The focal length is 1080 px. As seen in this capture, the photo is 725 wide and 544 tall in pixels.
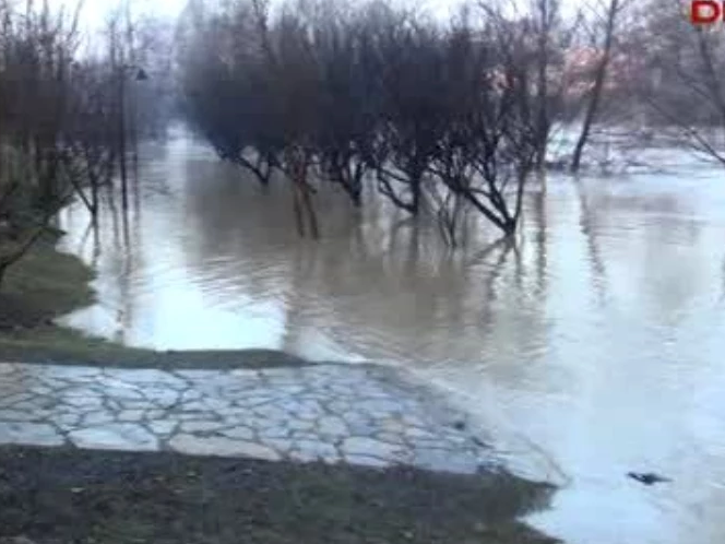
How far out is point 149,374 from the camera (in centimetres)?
785

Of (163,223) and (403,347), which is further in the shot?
(163,223)

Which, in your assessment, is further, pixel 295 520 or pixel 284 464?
pixel 284 464

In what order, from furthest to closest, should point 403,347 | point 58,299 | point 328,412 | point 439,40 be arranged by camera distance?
point 439,40, point 58,299, point 403,347, point 328,412

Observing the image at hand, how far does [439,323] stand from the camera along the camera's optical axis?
12354 millimetres

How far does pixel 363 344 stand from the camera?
1117cm

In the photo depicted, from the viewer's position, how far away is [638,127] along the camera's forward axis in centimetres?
5010

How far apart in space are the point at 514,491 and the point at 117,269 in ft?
40.5

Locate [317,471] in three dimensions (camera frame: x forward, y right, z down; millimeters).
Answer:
(5697, -239, 1045)

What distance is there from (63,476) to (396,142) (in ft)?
61.7

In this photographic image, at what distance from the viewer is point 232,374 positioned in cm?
804

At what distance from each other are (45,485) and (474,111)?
17.2m

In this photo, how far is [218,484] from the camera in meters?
5.32

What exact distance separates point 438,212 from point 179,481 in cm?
1917

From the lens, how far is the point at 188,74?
48692mm

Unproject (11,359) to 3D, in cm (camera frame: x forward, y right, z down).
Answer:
(799, -262, 66)

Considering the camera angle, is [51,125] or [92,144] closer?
[51,125]

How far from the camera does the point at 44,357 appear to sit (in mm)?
8197

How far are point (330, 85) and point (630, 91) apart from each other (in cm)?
2276

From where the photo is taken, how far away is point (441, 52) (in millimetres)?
21951

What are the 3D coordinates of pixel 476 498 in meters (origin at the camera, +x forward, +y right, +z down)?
(5.65, 0.59, 1.17)

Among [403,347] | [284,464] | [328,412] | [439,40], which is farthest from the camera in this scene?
[439,40]

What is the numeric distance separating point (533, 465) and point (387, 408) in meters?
1.18
